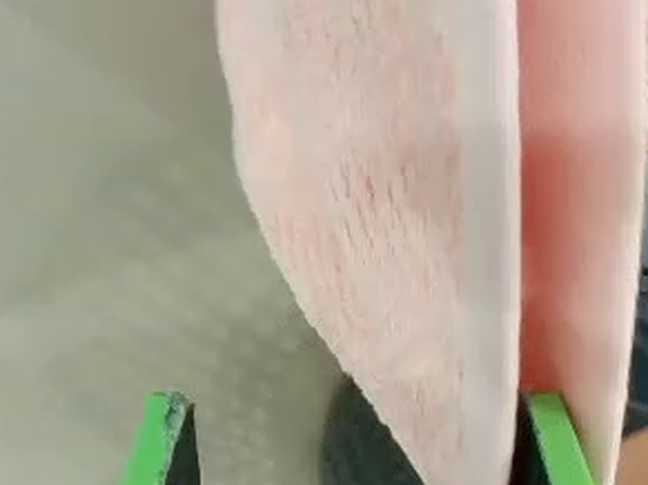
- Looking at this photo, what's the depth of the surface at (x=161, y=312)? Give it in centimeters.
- About 54.3 cm
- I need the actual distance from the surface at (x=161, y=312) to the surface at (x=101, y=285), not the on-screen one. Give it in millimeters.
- About 45 mm
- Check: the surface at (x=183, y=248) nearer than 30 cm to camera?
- No
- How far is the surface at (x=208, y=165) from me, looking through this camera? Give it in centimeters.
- About 52.6 cm
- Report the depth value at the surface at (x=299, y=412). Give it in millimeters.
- About 588 mm
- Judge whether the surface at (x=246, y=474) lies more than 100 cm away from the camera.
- No
